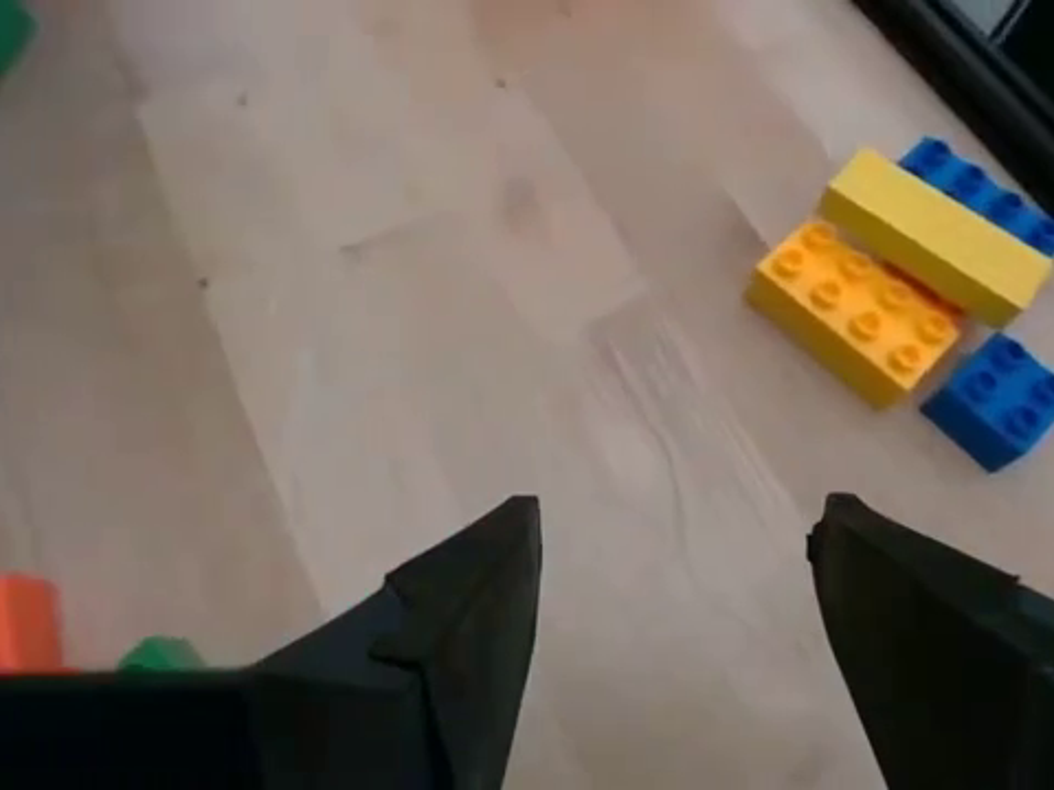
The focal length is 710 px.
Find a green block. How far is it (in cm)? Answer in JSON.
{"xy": [163, 646], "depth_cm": 18.0}
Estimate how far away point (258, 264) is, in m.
0.246
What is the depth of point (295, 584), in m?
0.204
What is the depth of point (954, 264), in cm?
22.2
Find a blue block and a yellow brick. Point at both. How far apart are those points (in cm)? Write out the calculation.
Blue block: at (998, 404), depth: about 22.3 cm
Yellow brick: at (984, 271), depth: about 22.2 cm
Offset across the image: about 4.2 cm
Depth offset = 22.3 - 22.2 = 0.1 cm
Distance = sqrt(offset across the image^2 + depth offset^2) = sqrt(4.2^2 + 0.1^2) = 4.2 cm
